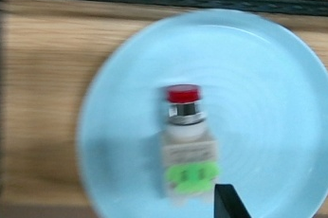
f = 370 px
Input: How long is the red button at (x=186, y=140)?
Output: 83 mm
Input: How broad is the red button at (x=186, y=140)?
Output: 38 mm
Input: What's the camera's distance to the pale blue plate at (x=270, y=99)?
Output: 273 mm
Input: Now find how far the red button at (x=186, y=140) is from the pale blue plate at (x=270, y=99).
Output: 71 mm
